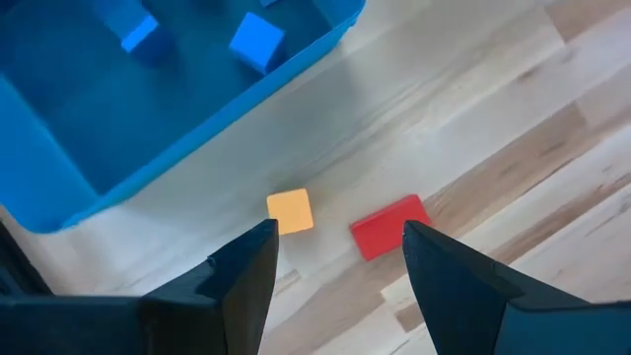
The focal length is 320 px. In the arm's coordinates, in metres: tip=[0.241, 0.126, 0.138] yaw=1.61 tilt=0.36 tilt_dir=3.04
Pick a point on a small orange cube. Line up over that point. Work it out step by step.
Small orange cube: at (291, 209)
Where the gripper would land: (322, 205)
Offset right in the picture ≈ -0.023 m
Offset up in the picture ≈ -0.001 m
Picture right, in the arm's axes = (cos(yaw), sin(yaw)) = (cos(1.61), sin(1.61)) = (-0.039, 0.999)
Picture up, in the arm's axes = (-sin(yaw), cos(yaw)) = (-0.999, -0.039)
Move = offset right × picture right + offset up × picture up = -0.023 × (-0.039, 0.999) + (-0.001) × (-0.999, -0.039) = (0.002, -0.023) m
New position = tip + move = (0.241, 0.126) + (0.002, -0.023) = (0.243, 0.103) m
Distance to move = √(0.002² + (-0.023)²) = 0.023 m
Lined up before moving (within 0.02 m)? 0.023 ≥ 0.02, so no
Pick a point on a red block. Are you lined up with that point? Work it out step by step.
Red block: at (390, 226)
Where the gripper would land: (322, 205)
Offset right in the picture ≈ 0.053 m
Offset up in the picture ≈ -0.017 m
Picture right, in the arm's axes = (cos(yaw), sin(yaw)) = (cos(1.61), sin(1.61)) = (-0.039, 0.999)
Picture up, in the arm's axes = (-sin(yaw), cos(yaw)) = (-0.999, -0.039)
Move = offset right × picture right + offset up × picture up = 0.053 × (-0.039, 0.999) + (-0.017) × (-0.999, -0.039) = (0.015, 0.054) m
New position = tip + move = (0.241, 0.126) + (0.015, 0.054) = (0.256, 0.180) m
Distance to move = √(0.015² + 0.054²) = 0.056 m
Lined up (within 0.02 m)? 0.056 ≥ 0.02, so no
